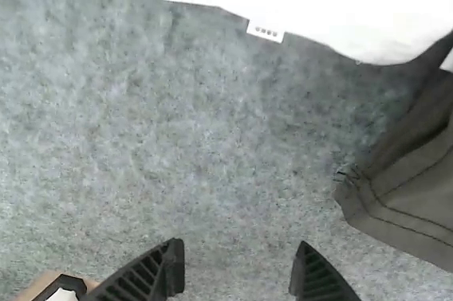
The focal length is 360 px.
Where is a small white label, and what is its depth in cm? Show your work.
Position in the image: (261, 31)
Edges: (248, 26), (282, 37)
Apparent size = sqrt((282 - 248)^2 + (37 - 26)^2) = 36 px
Actual size: about 1.5 cm
Distance = focal length * actual size / apparent size = 360 * 1.5 / 36 = 15.0 cm
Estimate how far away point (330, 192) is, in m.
0.181
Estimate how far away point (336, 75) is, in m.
0.154
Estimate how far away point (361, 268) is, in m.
0.204
